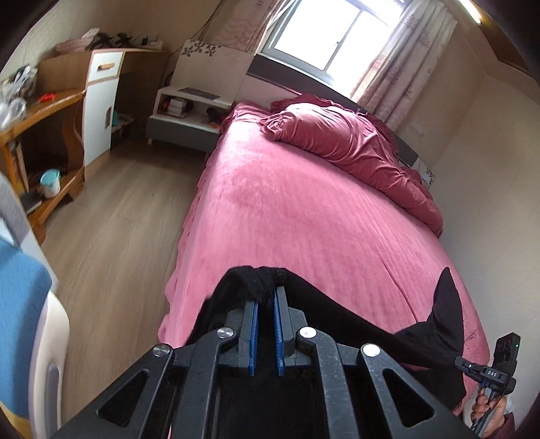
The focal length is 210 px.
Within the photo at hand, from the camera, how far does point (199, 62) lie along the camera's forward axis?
41.71 inches

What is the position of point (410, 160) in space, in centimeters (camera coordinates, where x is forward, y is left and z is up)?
(169.7, -152.5, 78.9)

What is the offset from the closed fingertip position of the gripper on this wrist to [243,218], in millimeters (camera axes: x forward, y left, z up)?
(282, 44, 68)

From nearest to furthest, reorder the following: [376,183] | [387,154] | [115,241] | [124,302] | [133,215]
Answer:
[124,302] < [115,241] < [133,215] < [376,183] < [387,154]

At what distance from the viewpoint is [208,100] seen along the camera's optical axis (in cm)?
112.8

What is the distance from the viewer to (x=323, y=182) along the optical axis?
714 mm

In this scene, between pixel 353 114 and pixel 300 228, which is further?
pixel 353 114

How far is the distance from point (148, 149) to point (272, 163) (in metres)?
1.082

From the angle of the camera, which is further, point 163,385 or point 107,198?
point 107,198

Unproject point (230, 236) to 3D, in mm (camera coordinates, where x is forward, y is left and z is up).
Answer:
(369, 65, -3)

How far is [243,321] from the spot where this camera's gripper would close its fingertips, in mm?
40

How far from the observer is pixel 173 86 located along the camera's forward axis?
3.742 feet

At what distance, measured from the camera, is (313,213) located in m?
0.524

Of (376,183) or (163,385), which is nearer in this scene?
(163,385)

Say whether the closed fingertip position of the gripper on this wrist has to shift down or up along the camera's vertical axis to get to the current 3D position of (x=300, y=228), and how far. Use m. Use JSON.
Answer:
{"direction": "up", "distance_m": 0.049}

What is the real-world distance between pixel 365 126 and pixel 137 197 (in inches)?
53.47

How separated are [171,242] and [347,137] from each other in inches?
38.42

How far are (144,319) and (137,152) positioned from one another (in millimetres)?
1129

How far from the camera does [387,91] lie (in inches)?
49.73

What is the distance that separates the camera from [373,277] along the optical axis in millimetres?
447

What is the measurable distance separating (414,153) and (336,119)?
4.678ft

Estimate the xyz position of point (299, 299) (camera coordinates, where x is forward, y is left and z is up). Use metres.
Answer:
(0.136, -0.023, -0.044)

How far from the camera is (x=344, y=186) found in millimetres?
799

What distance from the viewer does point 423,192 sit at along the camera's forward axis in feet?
4.216

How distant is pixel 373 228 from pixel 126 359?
917mm

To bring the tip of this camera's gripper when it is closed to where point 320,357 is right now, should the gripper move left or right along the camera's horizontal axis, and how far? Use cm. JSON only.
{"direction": "right", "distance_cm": 2.0}

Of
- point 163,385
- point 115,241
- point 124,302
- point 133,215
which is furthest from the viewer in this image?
point 133,215
